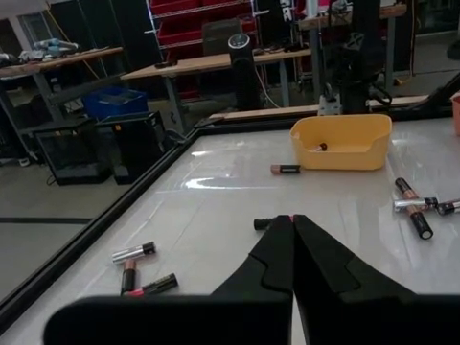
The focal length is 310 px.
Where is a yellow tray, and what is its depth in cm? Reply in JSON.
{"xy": [356, 134], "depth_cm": 54.0}
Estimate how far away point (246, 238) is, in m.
0.378
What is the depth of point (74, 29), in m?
4.002
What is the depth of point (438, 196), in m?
0.392
